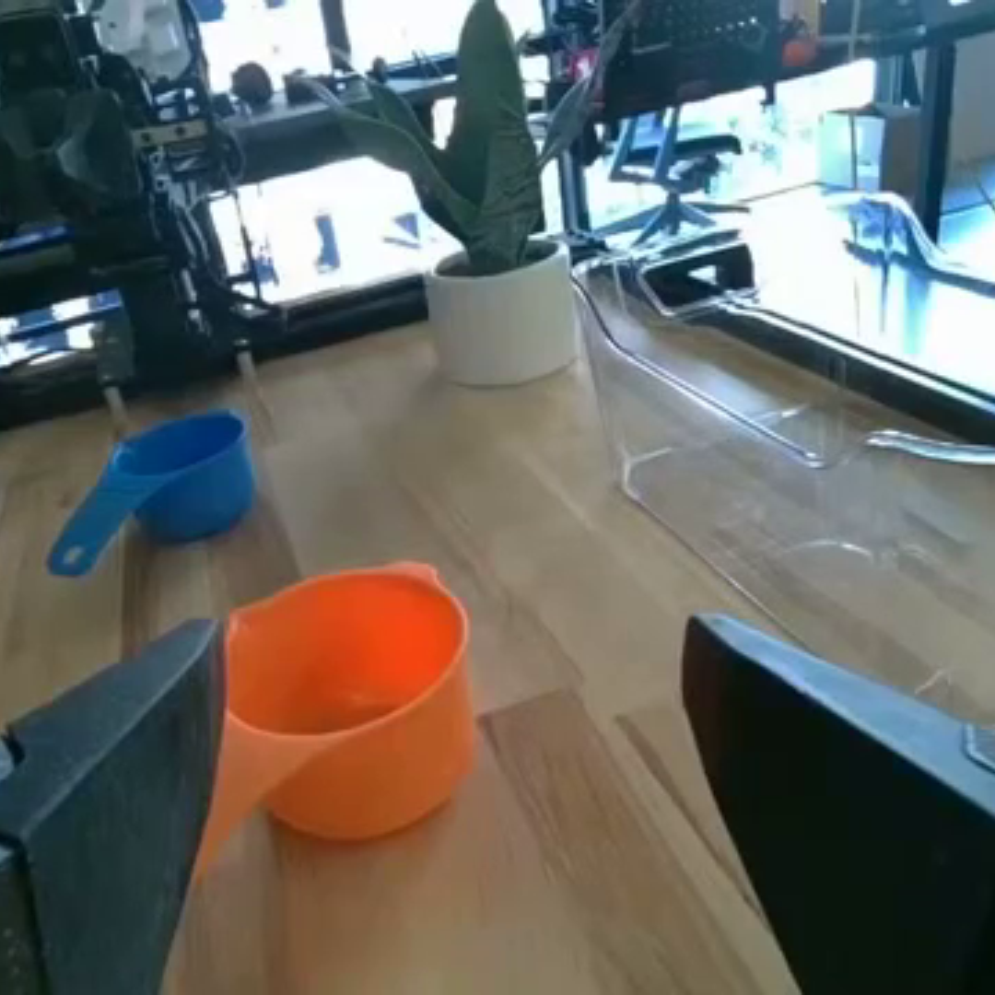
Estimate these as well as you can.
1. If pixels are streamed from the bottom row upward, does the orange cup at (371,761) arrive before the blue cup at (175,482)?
yes
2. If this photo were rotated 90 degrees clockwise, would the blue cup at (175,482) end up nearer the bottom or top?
top
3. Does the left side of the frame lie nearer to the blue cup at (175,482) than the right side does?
yes
